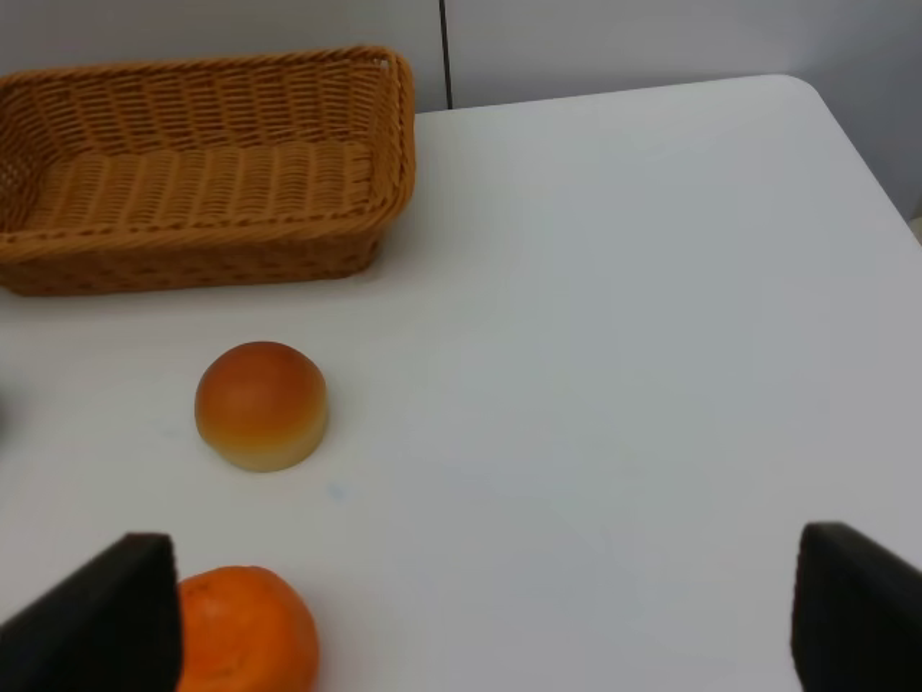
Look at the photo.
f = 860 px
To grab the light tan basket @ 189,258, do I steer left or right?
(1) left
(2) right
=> (1)
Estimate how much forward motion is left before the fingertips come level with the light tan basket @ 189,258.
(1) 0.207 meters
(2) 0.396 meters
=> (2)
